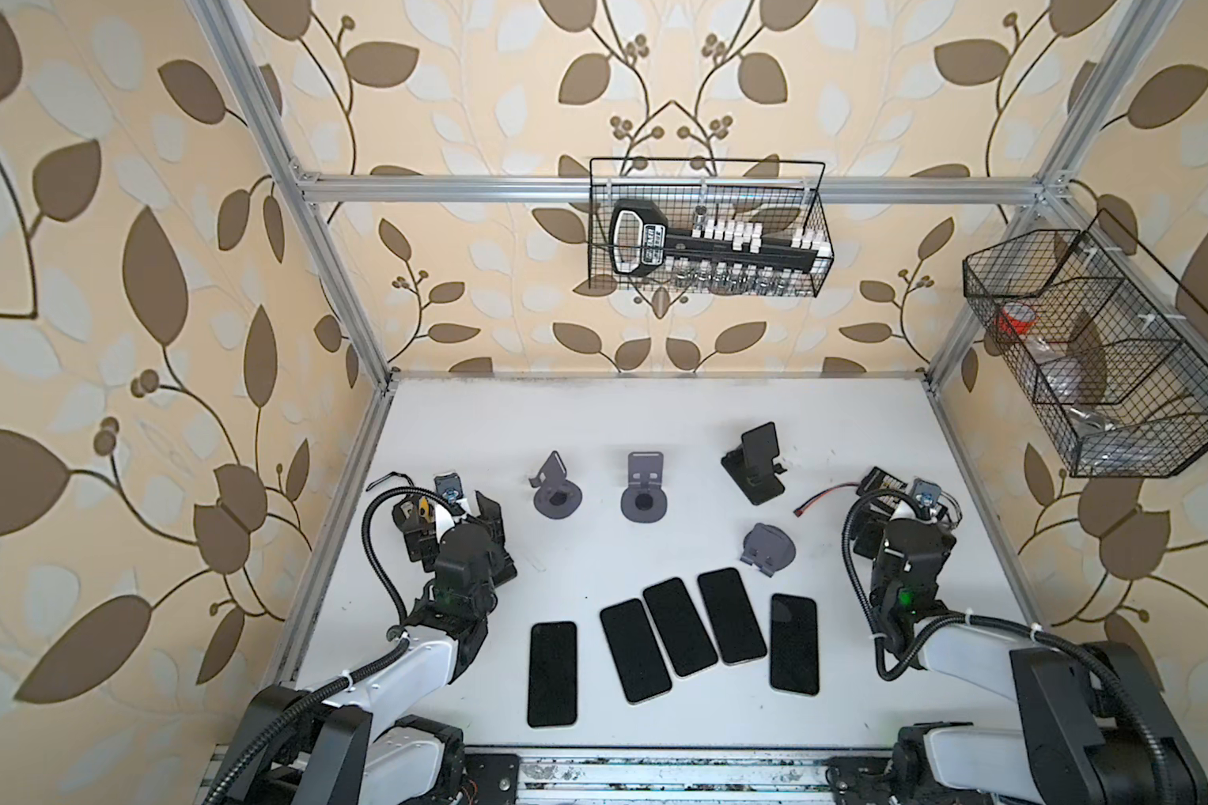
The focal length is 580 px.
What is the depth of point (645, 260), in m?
0.887
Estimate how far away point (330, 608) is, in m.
0.931
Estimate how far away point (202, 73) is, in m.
0.775
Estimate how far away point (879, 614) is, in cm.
71.0
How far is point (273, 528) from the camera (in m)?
0.920
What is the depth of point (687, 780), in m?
0.762
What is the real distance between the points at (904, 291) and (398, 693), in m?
1.064
